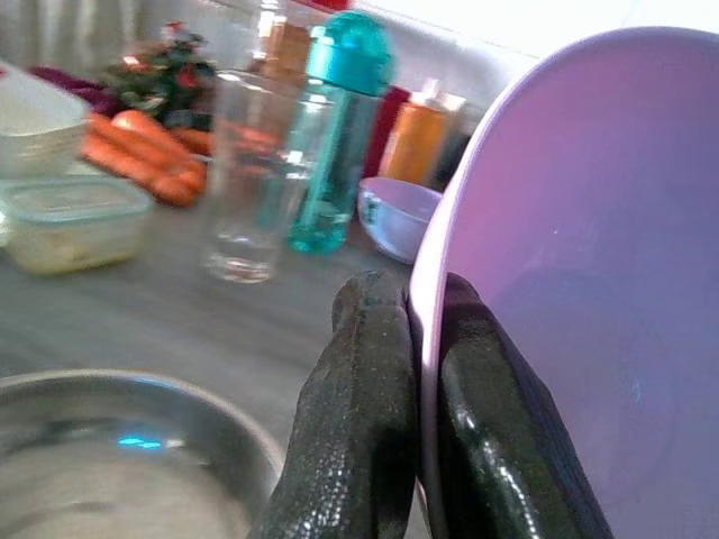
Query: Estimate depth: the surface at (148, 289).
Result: approx. 306 millimetres
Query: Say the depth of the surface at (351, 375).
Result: approx. 60 millimetres
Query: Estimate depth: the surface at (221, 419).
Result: approx. 187 millimetres
